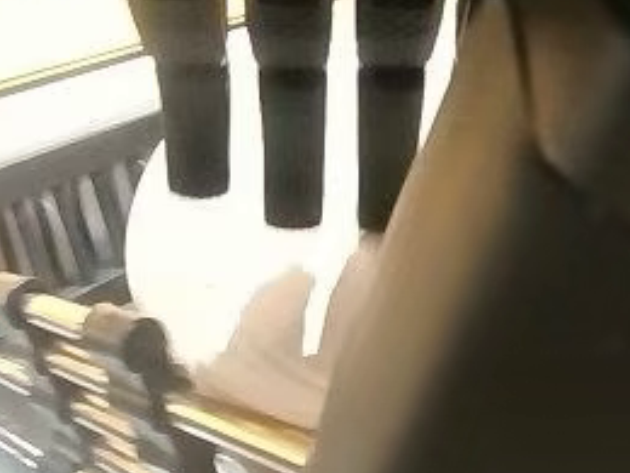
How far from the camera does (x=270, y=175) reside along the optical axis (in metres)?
0.159

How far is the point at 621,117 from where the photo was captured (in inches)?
1.92

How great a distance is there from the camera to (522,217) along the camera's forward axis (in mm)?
55

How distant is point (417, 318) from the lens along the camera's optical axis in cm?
6.5

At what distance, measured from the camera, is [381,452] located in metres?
0.071

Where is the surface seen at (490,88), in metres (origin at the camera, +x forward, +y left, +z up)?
(0.056, -0.014, 0.011)

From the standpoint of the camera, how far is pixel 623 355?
2.19 inches

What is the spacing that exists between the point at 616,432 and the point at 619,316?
0.011m

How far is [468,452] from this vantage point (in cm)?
6.5

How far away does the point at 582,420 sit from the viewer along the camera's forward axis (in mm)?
60

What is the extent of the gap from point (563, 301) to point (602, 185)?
0.033 ft

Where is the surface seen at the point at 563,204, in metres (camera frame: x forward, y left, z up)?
(0.053, -0.018, 0.002)

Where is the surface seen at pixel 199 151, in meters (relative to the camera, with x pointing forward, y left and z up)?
(0.145, 0.023, 0.016)

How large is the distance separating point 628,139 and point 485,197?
0.012m

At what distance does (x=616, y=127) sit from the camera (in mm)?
49
